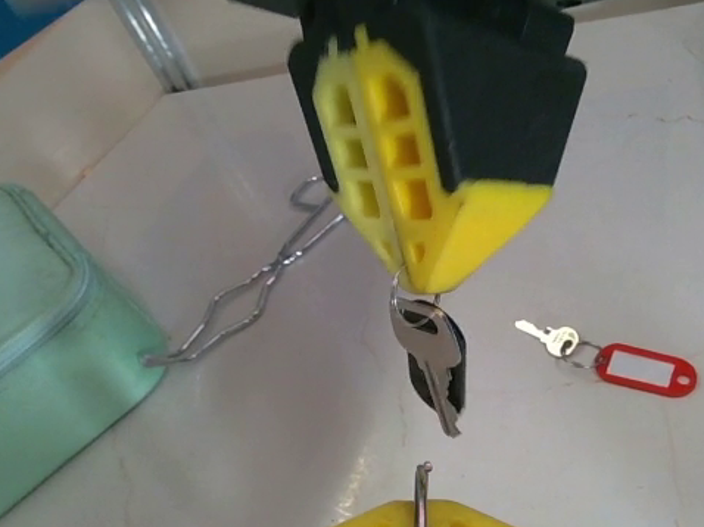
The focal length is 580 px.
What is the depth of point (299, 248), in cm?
44.6
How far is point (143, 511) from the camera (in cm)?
32.1
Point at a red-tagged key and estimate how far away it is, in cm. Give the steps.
Location: (632, 367)
Edges: (597, 358), (697, 382)
Size in the image = √((697 - 597)² + (382 - 358)²) = 103 px
Real size ≈ 4.8 cm
Depth = focal length × real size / size in the image = 580 × 4.8 / 103 = 27.0 cm
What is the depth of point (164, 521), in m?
0.312
